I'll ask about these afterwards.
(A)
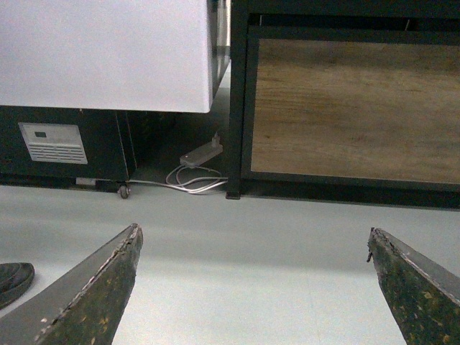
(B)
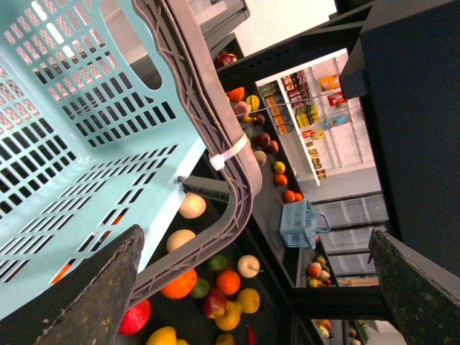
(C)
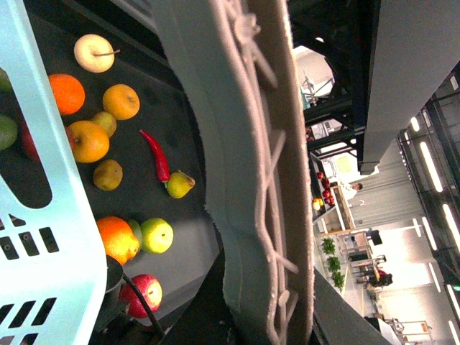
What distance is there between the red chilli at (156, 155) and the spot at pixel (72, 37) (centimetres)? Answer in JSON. {"value_cm": 32.6}
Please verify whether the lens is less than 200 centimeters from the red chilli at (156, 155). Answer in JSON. {"value": true}
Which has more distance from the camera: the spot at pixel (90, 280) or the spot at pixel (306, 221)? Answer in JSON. {"value": "spot at pixel (90, 280)"}
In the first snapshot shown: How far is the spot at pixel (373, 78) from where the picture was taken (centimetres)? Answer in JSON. {"value_cm": 76.6}
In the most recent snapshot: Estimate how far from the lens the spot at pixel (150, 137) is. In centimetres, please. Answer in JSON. {"value_cm": 76.4}
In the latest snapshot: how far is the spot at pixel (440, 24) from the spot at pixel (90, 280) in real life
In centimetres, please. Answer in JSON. {"value_cm": 39.8}
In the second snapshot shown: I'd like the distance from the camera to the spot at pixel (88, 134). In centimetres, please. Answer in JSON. {"value_cm": 41.8}
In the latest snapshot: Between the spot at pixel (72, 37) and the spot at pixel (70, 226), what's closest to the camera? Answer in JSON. {"value": "spot at pixel (70, 226)"}
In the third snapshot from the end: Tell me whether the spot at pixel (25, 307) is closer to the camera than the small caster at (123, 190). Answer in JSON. {"value": true}
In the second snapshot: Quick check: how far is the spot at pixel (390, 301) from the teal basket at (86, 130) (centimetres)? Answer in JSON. {"value_cm": 42.9}
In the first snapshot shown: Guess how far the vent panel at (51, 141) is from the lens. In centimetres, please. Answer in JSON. {"value_cm": 93.8}
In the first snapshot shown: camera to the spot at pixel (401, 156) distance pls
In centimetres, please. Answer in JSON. {"value_cm": 88.6}
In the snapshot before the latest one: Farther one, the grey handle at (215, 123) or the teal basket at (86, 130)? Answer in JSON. {"value": "teal basket"}
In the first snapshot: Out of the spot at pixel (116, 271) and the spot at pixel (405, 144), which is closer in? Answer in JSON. {"value": "spot at pixel (116, 271)"}
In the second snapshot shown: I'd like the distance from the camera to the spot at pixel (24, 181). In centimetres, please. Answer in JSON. {"value_cm": 34.8}
